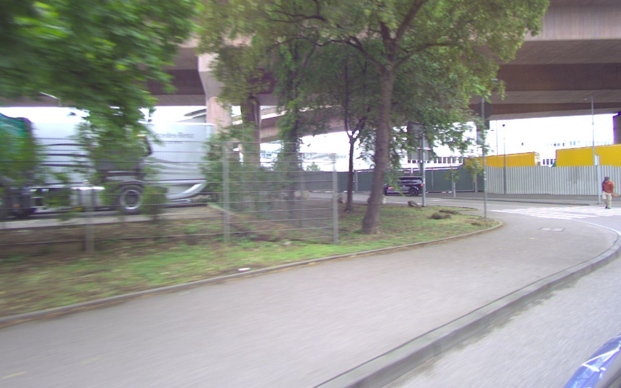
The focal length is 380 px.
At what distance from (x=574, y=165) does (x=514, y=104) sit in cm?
1788

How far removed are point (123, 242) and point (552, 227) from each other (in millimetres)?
11541

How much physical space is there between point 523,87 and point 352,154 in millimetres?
29921

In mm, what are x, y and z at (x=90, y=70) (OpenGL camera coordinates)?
(-3301, 1775, -5411)

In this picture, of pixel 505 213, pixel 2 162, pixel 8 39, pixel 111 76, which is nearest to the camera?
pixel 8 39

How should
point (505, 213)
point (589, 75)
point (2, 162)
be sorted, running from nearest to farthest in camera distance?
point (2, 162)
point (505, 213)
point (589, 75)

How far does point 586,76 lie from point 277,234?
143 feet

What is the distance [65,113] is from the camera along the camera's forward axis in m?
4.76

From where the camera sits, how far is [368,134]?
14.8 m

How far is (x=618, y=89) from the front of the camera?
1578 inches

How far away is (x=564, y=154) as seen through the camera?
37.5m

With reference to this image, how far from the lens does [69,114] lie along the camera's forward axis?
4782mm

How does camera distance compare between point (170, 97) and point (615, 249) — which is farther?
point (170, 97)

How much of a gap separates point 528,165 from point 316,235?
33.5 metres

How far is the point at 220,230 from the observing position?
7652 millimetres

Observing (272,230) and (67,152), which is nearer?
(67,152)

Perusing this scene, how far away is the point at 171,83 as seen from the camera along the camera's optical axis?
6.07 metres

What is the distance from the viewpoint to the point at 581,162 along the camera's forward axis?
1442 inches

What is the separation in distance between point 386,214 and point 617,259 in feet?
29.4

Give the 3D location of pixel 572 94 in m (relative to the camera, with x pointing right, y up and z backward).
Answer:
(28.13, 10.37, -41.47)

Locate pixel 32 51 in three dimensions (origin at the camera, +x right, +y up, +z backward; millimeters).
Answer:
(-2469, 1219, -3173)

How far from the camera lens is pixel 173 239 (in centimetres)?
721
